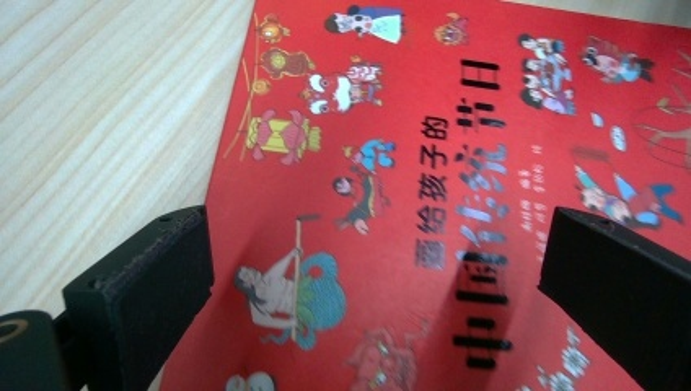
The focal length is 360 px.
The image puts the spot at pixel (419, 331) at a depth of 107mm.
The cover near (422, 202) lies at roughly 120mm from the camera.
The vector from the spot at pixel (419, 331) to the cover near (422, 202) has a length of 41mm.
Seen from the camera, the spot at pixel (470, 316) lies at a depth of 109mm.
